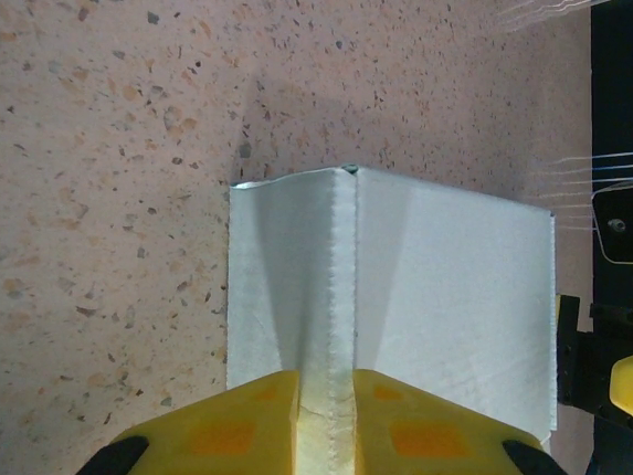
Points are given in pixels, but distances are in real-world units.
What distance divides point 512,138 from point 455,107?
0.338ft

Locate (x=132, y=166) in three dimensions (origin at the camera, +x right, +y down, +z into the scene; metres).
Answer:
(-0.042, -0.016, 0.097)

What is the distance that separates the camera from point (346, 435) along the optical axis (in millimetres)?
90

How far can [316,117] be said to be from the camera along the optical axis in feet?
0.48

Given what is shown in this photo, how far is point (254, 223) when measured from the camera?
0.11 m

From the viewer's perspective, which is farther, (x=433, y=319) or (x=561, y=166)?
(x=561, y=166)

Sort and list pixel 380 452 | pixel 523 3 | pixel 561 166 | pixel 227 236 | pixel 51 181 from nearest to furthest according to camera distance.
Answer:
1. pixel 380 452
2. pixel 51 181
3. pixel 227 236
4. pixel 523 3
5. pixel 561 166

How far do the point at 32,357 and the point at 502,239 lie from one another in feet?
0.47

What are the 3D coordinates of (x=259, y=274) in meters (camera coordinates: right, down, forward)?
(-0.015, 0.009, 0.109)

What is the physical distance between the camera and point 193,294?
0.358ft

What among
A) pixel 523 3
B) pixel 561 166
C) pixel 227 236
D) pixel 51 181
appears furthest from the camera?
pixel 561 166

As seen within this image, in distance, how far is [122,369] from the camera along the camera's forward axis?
3.74 inches

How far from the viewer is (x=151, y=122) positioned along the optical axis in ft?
0.33

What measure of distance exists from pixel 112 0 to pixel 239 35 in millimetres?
36

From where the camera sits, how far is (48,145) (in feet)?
0.28

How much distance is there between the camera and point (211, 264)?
11.3 centimetres

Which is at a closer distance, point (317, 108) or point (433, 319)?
point (433, 319)

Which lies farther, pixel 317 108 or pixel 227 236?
pixel 317 108

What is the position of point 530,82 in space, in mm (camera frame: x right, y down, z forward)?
(180, -130, 357)

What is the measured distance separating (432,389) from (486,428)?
0.176 ft

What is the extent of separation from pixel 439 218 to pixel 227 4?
0.08 m

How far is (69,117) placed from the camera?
0.09 m

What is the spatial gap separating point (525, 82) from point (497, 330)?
26.9 centimetres
